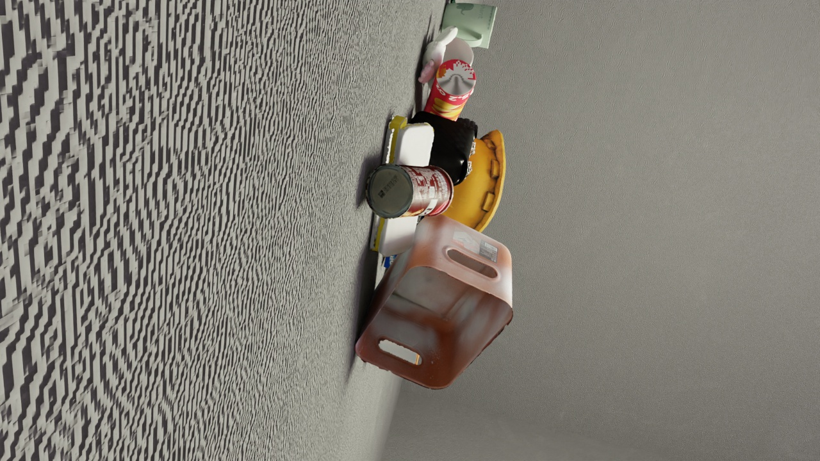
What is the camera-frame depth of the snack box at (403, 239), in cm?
119.2
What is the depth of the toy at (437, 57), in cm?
101.8
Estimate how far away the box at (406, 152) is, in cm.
86.1
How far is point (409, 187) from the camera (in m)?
0.735
